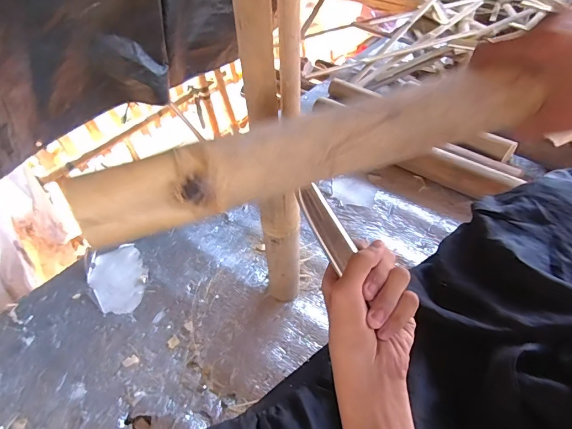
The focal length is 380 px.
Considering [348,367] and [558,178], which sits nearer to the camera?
[348,367]

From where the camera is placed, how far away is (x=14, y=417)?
56.7 cm

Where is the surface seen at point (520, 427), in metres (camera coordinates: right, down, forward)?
(0.230, 0.208, 0.374)

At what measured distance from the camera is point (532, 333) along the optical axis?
405mm

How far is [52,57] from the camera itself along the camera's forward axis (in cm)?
99.9

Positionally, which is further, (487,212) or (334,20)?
(334,20)

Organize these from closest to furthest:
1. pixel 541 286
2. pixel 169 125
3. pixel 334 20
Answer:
pixel 541 286 → pixel 169 125 → pixel 334 20

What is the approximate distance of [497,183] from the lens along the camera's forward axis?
75.8 centimetres

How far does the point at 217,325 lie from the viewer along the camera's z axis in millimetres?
662

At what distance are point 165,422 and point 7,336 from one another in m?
0.338

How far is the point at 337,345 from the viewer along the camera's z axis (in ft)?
1.080

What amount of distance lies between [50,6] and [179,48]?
401 mm

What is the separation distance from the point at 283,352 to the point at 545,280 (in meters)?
0.382

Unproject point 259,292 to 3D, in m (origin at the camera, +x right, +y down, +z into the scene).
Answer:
(-0.048, 0.142, 0.700)

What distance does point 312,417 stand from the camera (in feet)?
1.479

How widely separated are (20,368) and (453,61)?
124.7 cm

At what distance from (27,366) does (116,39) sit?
2.815 feet

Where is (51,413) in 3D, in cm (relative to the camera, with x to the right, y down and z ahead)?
(-35.2, 29.8, 57.2)

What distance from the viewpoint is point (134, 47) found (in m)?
1.103

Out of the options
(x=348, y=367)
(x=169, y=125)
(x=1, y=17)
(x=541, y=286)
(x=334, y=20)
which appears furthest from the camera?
(x=334, y=20)

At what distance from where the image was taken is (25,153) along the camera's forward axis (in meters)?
1.067

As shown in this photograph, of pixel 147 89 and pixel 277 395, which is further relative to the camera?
pixel 147 89

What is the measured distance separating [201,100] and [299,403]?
131.5 cm
